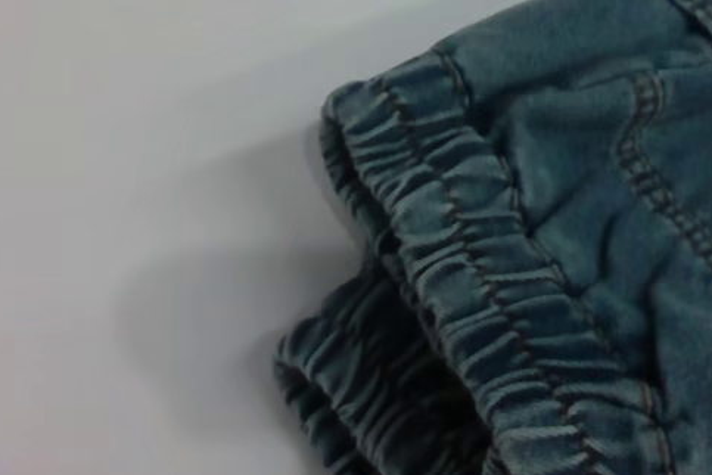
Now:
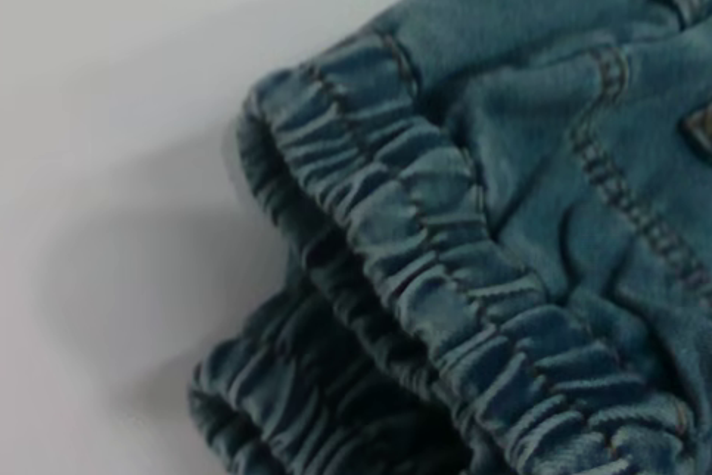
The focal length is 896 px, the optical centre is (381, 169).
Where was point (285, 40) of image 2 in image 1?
[364, 54]
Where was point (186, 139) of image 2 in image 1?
[276, 142]
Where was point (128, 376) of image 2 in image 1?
[225, 350]
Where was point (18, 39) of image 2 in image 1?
[130, 53]
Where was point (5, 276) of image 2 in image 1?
[118, 259]
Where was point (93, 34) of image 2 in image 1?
[194, 49]
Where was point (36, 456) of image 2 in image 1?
[144, 417]
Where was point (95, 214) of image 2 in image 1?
[196, 207]
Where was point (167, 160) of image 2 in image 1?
[259, 160]
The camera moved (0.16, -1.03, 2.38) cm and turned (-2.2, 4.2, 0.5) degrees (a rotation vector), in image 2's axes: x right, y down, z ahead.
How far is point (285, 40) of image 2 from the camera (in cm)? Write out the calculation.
In image 1: (364, 54)
Lens distortion: small
With the camera's turn undone = (364, 54) rotated by (2.2, -4.2, -0.5) degrees = (297, 19)
Shift in y = 19 − 40 = -21 px
Pixels from centre = 19 − 169 = -150 px
Depth = (focal length × move down − pixels from centre × move ahead) / shift = (896 × (-1.03) − (-150) × 2.38) / (-21) = (-922.88 − (-357)) / (-21) = -565.88 / (-21) = 26.9 cm
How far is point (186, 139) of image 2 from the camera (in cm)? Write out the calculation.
In image 1: (276, 142)
Lens distortion: small
With the camera's turn undone = (276, 142) rotated by (2.2, -4.2, -0.5) degrees = (208, 108)
Shift in y = 108 − 139 = -31 px
Pixels from centre = 108 − 169 = -61 px
Depth = (focal length × move down − pixels from centre × move ahead) / shift = (896 × (-1.03) − (-61) × 2.38) / (-31) = (-922.88 − (-145.18)) / (-31) = -777.7 / (-31) = 25.1 cm
